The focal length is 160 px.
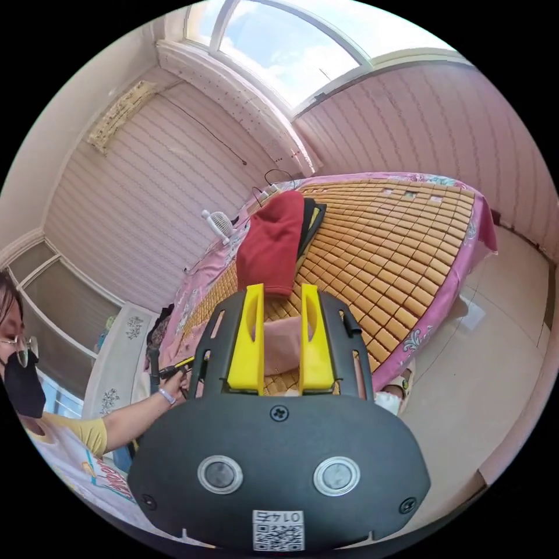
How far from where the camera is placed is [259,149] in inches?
57.68

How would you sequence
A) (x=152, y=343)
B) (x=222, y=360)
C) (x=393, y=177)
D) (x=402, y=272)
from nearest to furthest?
(x=222, y=360)
(x=402, y=272)
(x=393, y=177)
(x=152, y=343)

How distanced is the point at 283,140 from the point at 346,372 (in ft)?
5.124

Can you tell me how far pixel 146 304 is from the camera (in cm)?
178.8

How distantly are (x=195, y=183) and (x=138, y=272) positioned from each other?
4.174 ft

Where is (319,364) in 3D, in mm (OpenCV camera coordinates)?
(17, 34, 65)

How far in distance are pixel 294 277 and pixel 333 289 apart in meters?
0.131

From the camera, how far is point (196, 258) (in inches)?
72.01

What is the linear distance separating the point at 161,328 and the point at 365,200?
1710 mm

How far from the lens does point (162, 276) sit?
1746 millimetres

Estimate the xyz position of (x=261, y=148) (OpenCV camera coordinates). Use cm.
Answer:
(-21.9, -155.6, 146.6)

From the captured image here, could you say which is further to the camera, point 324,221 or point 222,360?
point 324,221

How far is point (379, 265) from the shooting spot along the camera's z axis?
0.290m

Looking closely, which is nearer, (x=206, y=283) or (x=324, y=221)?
(x=324, y=221)

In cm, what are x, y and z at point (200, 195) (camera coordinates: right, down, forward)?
(-88.1, -98.7, 151.1)

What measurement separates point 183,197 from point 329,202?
166.7 cm

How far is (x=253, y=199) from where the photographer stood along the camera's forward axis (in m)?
1.527

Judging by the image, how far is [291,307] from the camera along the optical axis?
1.305 ft

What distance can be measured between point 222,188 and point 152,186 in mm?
795

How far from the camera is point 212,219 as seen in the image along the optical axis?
1.085 m

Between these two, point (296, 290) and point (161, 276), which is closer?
point (296, 290)

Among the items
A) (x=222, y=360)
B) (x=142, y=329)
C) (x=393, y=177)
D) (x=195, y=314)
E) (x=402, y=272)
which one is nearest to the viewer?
(x=222, y=360)

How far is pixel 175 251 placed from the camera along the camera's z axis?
5.533 ft
